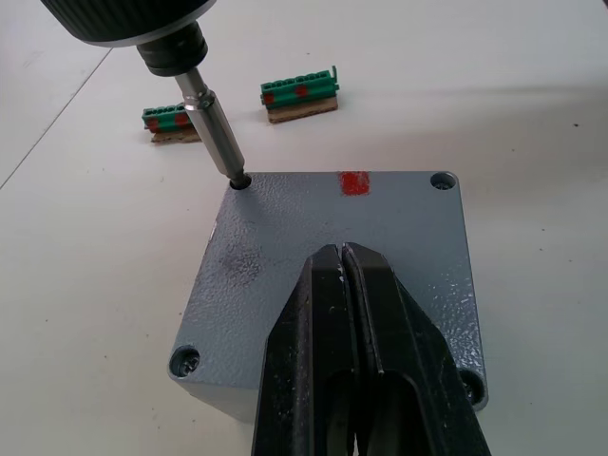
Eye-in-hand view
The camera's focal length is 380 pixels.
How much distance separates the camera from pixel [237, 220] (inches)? Maybe 4.6in.
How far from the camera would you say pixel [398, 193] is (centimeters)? 11.7cm, roughly.
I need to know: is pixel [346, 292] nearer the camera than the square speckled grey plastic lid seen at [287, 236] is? Yes.
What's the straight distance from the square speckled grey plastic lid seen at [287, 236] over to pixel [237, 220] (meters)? About 0.018m.
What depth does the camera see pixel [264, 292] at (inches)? 4.0in or so.
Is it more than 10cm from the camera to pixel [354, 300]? No.
